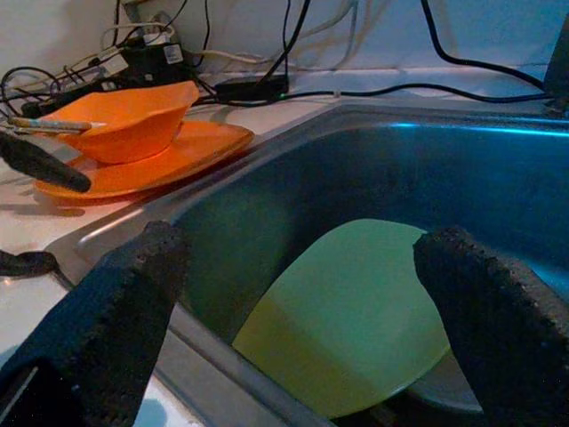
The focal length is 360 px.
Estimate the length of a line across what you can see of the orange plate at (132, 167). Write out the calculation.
True span ≈ 22.4 cm
Edge pixels: (49, 194), (247, 130)
Span in the image = sqrt((247 - 49)^2 + (194 - 130)^2) = 208 px
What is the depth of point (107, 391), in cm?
6.2
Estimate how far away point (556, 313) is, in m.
0.062
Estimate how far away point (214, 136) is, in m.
0.458
